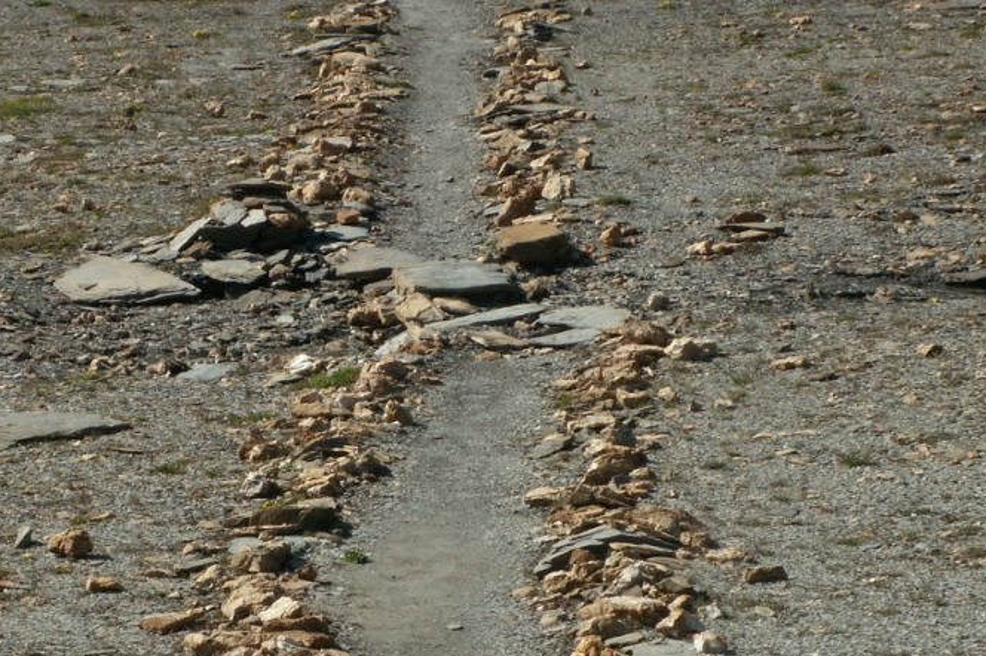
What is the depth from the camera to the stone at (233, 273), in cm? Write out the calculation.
Edges: (198, 272), (268, 272)
Physical size across the view ≈ 35.0 cm
Size in the image = 268 − 198 = 70 px
Focal length ≈ 5170 px
Distance from the camera = focal length × physical size / size in the image = 5170 × 35.0 / 70 = 2585.0 cm
